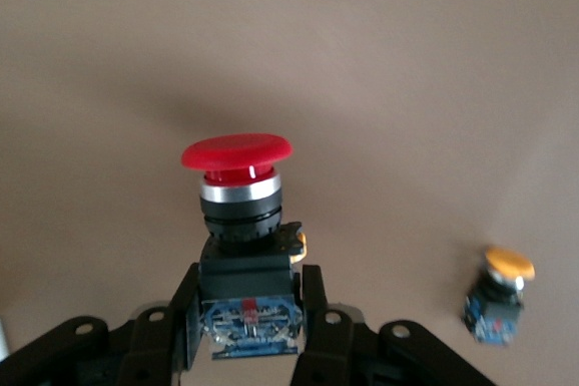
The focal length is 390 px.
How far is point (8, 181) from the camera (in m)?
0.323
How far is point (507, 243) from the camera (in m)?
0.349
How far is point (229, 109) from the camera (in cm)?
31.7
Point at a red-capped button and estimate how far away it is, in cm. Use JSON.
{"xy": [237, 152], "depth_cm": 13.4}
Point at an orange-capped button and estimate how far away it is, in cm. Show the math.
Pixel: (500, 290)
Edge pixels: (481, 342), (512, 251)
Size in pixels = √((512 - 481)² + (342 - 251)²) = 96 px
Real size ≈ 8.7 cm
Depth = focal length · real size / size in pixels = 390 · 8.7 / 96 = 35.3 cm
